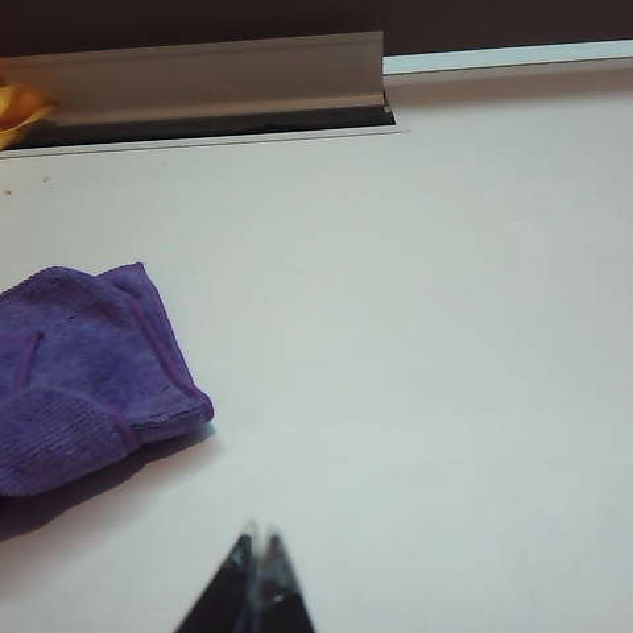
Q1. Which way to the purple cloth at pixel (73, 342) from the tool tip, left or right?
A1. I'm going with left.

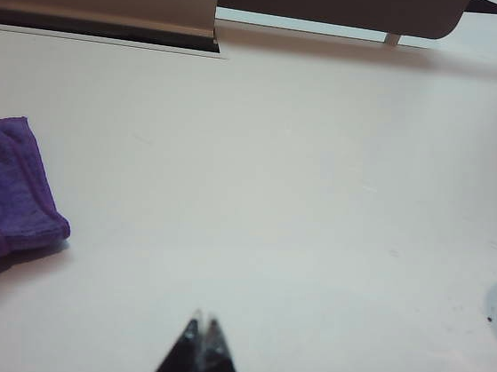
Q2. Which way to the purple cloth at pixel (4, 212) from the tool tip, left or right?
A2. I'm going with left.

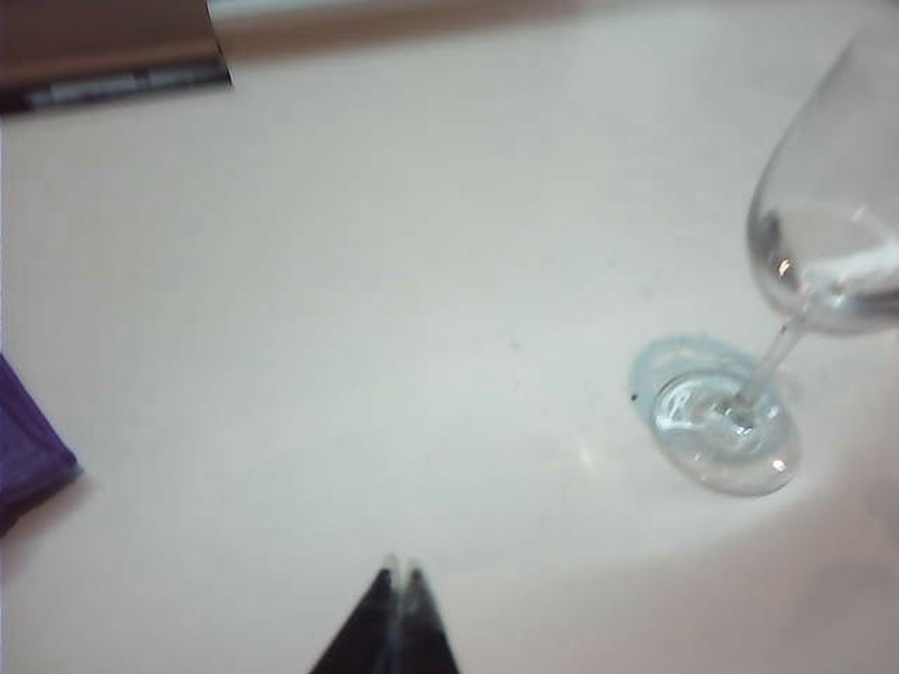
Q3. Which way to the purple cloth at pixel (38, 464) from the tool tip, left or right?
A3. I'm going with left.

